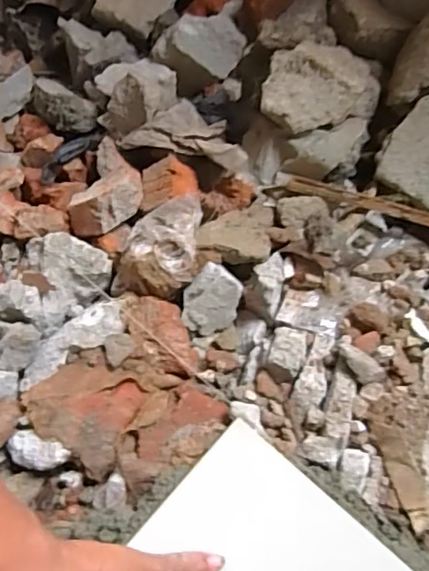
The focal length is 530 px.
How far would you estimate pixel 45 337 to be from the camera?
0.535 m

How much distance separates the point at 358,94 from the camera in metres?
0.549

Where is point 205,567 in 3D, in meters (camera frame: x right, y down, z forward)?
(-0.006, 0.189, 0.364)

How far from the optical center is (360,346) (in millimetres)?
461

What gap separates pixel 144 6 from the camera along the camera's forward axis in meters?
0.640

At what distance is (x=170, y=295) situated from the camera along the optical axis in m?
0.519

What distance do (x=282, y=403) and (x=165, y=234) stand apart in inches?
7.40

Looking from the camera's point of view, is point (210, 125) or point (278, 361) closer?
point (278, 361)

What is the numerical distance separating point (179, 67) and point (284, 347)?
364 millimetres

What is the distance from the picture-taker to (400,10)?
0.597 meters

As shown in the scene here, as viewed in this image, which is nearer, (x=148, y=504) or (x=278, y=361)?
(x=148, y=504)

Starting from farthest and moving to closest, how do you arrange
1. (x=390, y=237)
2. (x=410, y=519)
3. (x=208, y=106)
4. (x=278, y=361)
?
(x=208, y=106)
(x=390, y=237)
(x=278, y=361)
(x=410, y=519)

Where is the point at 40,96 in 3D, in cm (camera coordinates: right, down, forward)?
(-21.1, -23.0, 63.4)

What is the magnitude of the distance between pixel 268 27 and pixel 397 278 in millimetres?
317

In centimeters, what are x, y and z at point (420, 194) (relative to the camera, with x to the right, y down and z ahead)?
(20.8, -9.2, 52.7)

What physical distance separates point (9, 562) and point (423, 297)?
39.9 centimetres

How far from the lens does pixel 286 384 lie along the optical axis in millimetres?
478

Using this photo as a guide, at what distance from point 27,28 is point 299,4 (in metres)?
0.349

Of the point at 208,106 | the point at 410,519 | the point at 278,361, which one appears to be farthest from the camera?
the point at 208,106

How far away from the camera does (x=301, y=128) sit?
542 millimetres

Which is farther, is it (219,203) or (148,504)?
(219,203)

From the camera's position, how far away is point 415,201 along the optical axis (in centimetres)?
52.7

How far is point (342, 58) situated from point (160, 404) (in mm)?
407
